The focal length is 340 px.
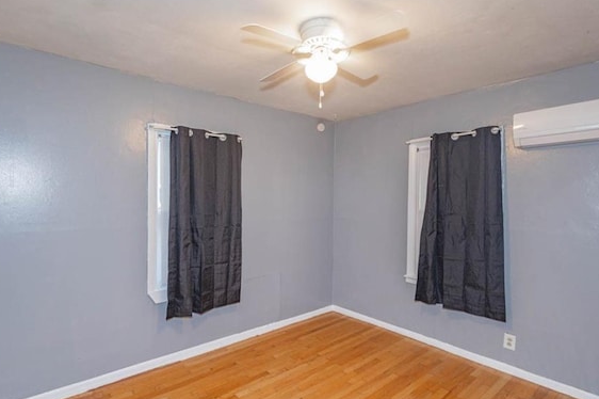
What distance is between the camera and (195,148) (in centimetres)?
291

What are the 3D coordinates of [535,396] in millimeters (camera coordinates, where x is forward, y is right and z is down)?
(2520, 1720, 1435)

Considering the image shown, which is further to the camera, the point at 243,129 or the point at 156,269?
the point at 243,129

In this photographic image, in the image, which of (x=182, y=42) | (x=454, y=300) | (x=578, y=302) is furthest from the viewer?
(x=454, y=300)

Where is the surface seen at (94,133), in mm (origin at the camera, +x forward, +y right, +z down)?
(2498, -1524, -486)

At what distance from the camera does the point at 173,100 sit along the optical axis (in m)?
2.92

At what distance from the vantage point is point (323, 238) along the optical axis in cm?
422

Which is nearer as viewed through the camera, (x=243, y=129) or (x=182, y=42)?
(x=182, y=42)

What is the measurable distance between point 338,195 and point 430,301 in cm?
163

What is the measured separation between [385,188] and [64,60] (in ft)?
10.1

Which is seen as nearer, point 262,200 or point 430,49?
point 430,49

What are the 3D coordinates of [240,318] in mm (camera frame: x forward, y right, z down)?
(3393, -595, 1191)

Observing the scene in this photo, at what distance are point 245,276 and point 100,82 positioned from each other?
2.11 metres

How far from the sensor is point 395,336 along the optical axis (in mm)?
3549

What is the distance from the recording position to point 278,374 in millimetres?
2739

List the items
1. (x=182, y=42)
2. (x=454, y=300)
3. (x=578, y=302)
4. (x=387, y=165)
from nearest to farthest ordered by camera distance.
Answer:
1. (x=182, y=42)
2. (x=578, y=302)
3. (x=454, y=300)
4. (x=387, y=165)

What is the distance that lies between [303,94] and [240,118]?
2.21ft

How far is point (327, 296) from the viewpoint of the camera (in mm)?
4280

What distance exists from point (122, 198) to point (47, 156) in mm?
558

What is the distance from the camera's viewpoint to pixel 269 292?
3.63 m

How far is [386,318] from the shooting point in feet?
12.3

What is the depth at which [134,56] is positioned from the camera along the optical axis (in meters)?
2.35

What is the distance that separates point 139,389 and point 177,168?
1.71 m
